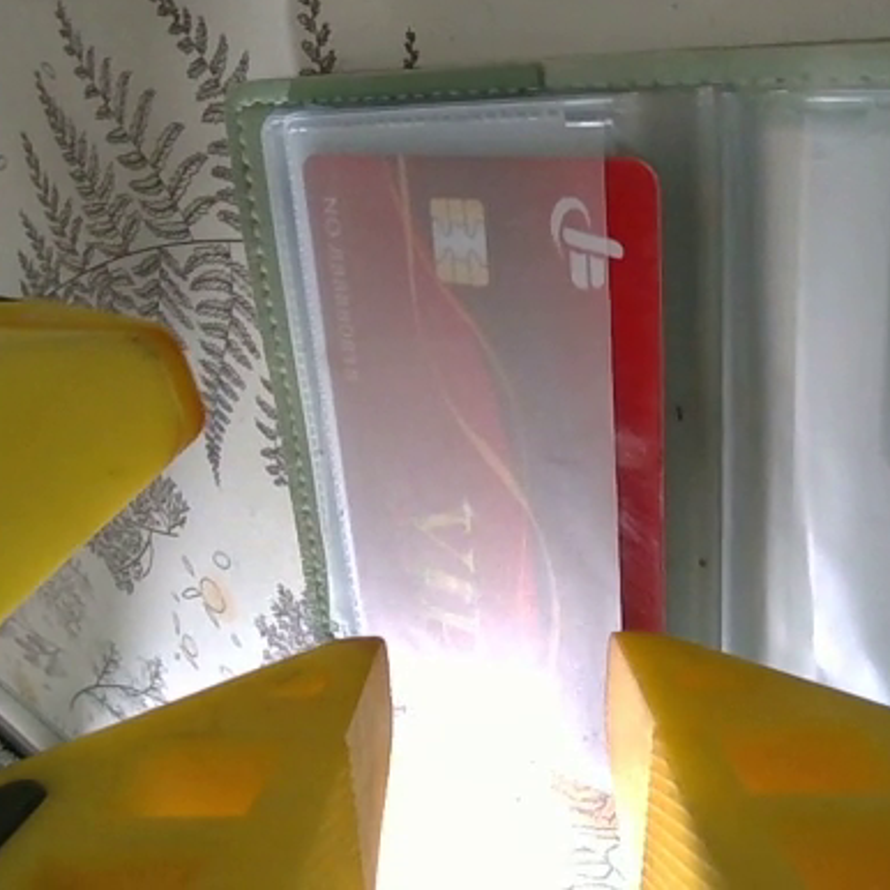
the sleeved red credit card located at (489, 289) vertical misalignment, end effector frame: 3 centimetres up.
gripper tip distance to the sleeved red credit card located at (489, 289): 5 centimetres.
